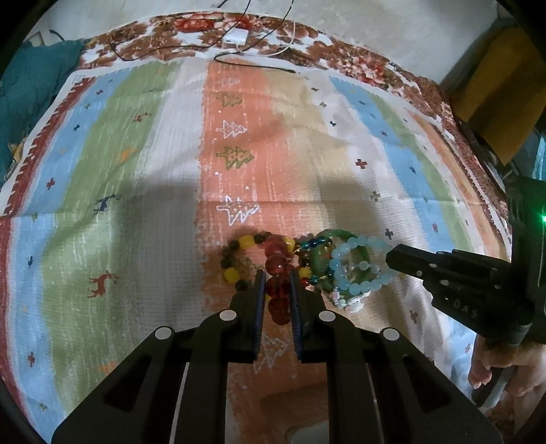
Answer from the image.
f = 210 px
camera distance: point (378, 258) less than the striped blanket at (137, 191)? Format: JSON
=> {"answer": false}
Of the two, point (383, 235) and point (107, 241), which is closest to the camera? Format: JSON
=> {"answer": "point (107, 241)"}
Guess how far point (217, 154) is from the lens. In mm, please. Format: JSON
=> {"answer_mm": 221}
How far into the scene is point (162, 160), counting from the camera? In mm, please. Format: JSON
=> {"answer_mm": 208}
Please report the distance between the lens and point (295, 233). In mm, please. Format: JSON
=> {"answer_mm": 217}
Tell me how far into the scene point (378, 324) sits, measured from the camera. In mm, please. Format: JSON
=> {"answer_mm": 192}
